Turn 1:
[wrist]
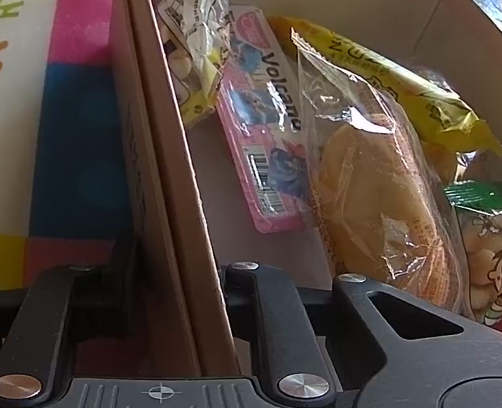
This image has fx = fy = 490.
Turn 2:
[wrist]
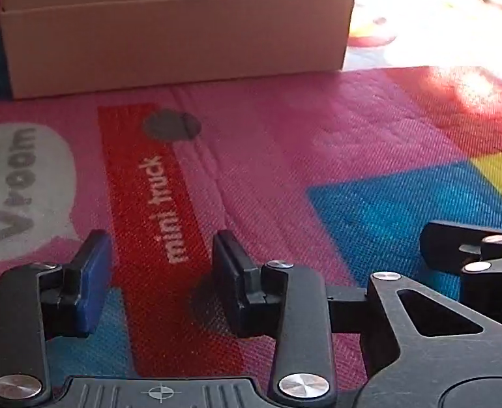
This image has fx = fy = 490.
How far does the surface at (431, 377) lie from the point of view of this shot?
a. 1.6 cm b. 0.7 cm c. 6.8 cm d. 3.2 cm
c
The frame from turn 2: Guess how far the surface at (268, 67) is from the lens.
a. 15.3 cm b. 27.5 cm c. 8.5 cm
b
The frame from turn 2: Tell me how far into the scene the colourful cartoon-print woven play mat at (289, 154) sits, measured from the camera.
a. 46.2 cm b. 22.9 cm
b
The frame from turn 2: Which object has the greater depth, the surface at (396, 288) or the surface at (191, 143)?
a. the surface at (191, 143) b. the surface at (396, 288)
a
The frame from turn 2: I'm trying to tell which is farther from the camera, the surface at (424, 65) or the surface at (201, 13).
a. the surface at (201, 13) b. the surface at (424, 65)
b
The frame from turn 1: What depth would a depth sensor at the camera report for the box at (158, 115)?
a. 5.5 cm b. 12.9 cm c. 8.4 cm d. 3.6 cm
b
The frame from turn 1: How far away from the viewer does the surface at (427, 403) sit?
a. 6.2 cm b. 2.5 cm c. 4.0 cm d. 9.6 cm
a
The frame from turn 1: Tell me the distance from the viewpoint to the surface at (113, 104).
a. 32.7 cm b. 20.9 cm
b
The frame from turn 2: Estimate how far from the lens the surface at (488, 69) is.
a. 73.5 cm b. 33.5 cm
b
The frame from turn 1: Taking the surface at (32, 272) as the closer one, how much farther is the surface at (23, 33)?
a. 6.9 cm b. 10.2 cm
a
